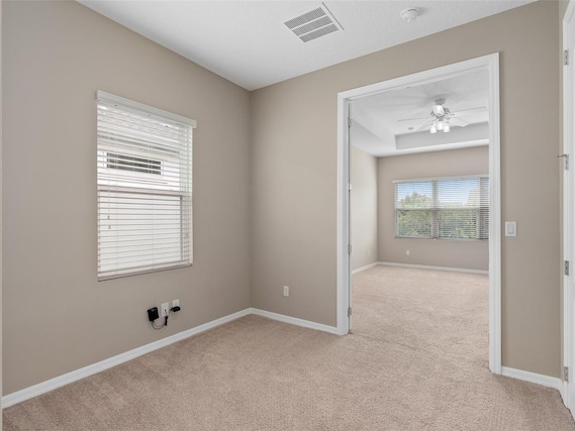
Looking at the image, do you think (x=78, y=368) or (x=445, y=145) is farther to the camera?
(x=445, y=145)

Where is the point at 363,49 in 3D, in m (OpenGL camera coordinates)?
(0.71, 1.56, -2.95)

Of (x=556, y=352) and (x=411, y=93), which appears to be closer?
(x=556, y=352)

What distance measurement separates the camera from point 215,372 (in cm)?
241

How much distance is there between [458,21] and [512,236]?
5.74 ft

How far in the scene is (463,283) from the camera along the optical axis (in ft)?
18.5

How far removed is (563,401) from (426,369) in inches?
32.3

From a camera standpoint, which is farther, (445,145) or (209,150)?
(445,145)

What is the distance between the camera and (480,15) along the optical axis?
7.98ft

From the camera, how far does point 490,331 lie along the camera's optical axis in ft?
7.99

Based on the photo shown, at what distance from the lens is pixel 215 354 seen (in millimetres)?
2734

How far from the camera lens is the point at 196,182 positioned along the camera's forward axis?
3223 millimetres

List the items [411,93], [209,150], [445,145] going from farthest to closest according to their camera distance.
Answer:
1. [445,145]
2. [411,93]
3. [209,150]

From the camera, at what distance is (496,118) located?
7.84ft

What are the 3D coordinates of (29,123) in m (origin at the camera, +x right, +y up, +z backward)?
(-1.72, 0.61, -2.10)

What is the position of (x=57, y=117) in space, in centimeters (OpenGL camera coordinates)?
(-163, 69, -223)

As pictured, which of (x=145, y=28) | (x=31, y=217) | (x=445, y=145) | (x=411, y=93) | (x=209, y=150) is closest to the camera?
(x=31, y=217)

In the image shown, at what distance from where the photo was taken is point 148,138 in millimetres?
2813

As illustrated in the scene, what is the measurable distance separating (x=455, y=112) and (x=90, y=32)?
511 centimetres

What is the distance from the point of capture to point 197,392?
2156 mm

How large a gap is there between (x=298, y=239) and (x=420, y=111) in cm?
323

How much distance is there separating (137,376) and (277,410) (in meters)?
1.13

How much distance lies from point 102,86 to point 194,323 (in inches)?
90.2
